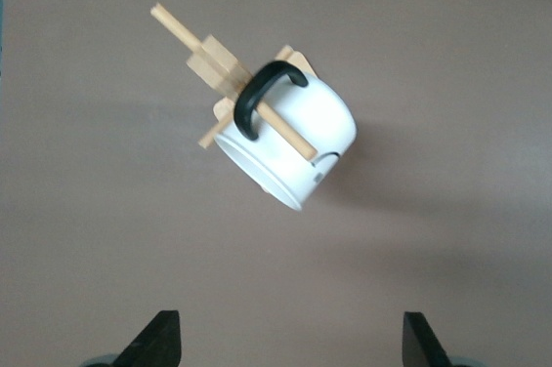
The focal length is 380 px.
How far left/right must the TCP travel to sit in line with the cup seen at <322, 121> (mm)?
Right 16 mm.
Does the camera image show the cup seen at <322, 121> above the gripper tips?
Yes.
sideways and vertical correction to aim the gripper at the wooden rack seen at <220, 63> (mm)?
Left 52 mm, up 136 mm.
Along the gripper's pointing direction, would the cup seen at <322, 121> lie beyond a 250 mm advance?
No.
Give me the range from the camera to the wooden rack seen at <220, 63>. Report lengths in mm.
244 mm.
